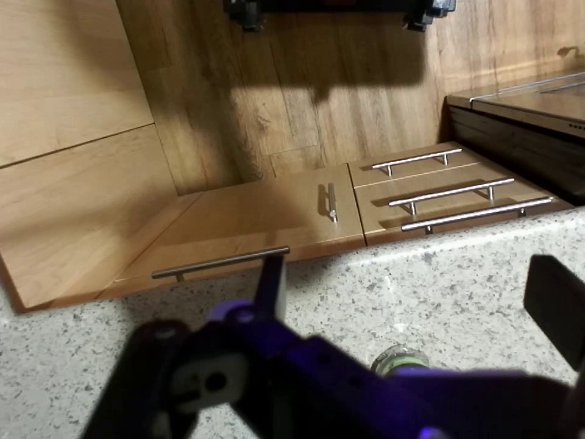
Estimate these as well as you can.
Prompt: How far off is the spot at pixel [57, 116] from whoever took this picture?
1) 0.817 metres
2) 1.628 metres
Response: 1

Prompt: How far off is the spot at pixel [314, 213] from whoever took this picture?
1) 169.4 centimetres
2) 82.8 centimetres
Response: 2

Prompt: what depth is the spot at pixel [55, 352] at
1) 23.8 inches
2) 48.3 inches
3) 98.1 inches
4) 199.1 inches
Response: 1

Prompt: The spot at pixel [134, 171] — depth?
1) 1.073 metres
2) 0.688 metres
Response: 1

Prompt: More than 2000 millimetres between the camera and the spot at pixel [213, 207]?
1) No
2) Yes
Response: 1

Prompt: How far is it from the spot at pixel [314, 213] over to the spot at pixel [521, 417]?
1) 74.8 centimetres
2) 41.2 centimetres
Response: 1

